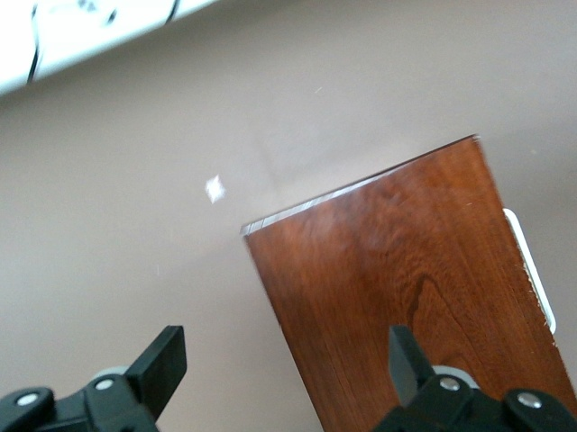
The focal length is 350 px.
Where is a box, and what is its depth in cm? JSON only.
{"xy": [406, 297], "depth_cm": 35.6}
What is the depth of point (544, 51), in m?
0.535
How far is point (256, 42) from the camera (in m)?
0.555
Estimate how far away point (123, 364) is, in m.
0.593
